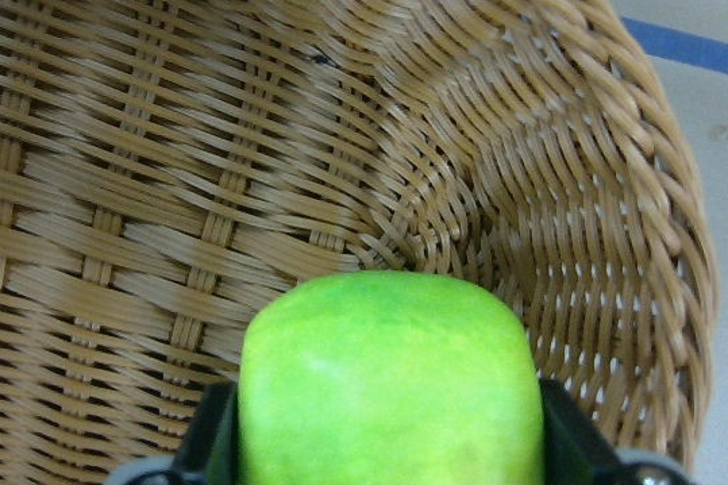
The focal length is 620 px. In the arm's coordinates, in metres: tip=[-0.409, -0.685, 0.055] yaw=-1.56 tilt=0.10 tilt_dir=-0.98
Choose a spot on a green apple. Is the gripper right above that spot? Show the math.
Green apple: pixel (391, 385)
Where the gripper would land: (382, 412)
Gap right in the picture: about -0.002 m
Gap up in the picture: about 0.016 m
Picture right, in the arm's axes = (cos(yaw), sin(yaw)) = (cos(-1.56), sin(-1.56)) = (0.011, -1.000)
Picture up, in the arm's axes = (-sin(yaw), cos(yaw)) = (1.000, 0.011)
Move = gap right * picture right + gap up * picture up = -0.002 * (0.011, -1.000) + 0.016 * (1.000, 0.011) = (0.016, 0.002) m
Goal = tip + move = (-0.409, -0.685) + (0.016, 0.002) = (-0.393, -0.683) m
Distance to move = sqrt(0.016^2 + 0.002^2) = 0.016 m
Lined up (within 0.02 m)? 0.016 < 0.02, so yes
